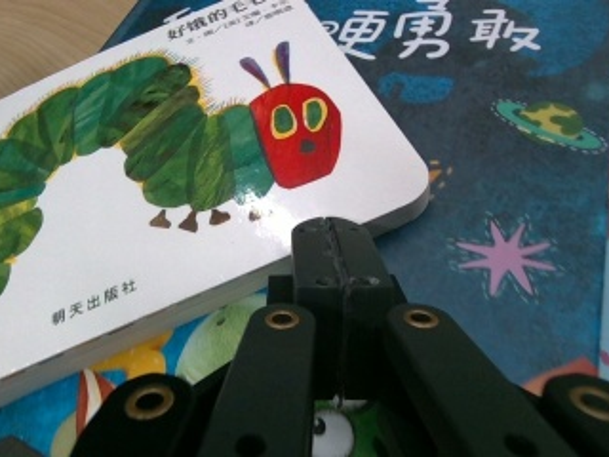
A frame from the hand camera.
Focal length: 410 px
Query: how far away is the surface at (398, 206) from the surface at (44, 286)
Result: The distance separating the surface at (44, 286) and the surface at (398, 206) is roughly 9.5 cm.
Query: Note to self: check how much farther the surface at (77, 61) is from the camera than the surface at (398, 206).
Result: Compared with the surface at (398, 206), the surface at (77, 61) is farther from the lens by 15.4 cm.
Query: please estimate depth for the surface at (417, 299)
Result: Relative to the camera, the surface at (417, 299) sits at a depth of 10.5 cm.
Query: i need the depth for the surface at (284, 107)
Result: Looking through the camera, the surface at (284, 107) is about 12.5 cm away.
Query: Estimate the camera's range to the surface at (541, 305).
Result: The estimated depth of the surface at (541, 305) from the camera is 9.7 cm.
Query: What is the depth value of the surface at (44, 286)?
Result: The surface at (44, 286) is at a depth of 10.5 cm.
